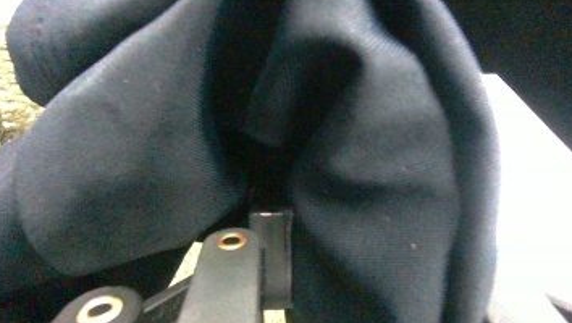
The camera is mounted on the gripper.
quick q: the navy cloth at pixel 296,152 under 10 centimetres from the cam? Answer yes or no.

Yes

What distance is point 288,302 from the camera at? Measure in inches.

~3.4 inches

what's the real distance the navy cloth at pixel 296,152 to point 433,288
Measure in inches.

~1.5 inches

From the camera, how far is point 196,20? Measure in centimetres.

~6.8 centimetres

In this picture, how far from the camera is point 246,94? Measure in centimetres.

~7.9 centimetres

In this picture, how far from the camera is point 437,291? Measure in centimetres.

~6.0 centimetres

